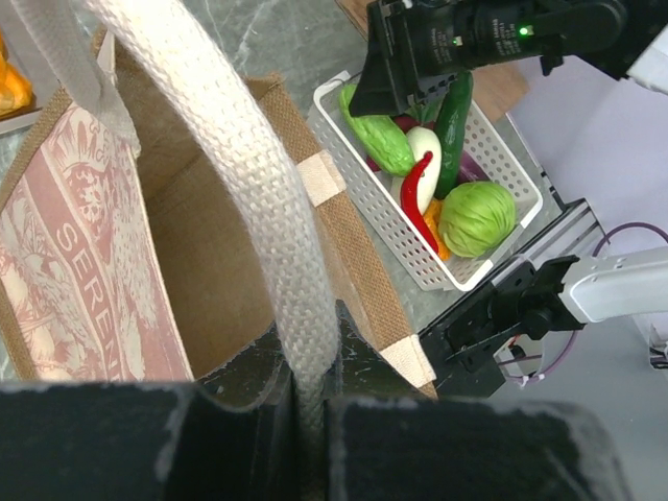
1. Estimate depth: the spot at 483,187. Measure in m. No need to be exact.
0.55 m.
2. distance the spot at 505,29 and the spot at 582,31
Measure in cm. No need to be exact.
It's about 6 cm.
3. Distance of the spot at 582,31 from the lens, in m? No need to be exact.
The camera is 0.30 m from the spot at 582,31.
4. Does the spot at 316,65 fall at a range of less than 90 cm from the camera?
Yes.
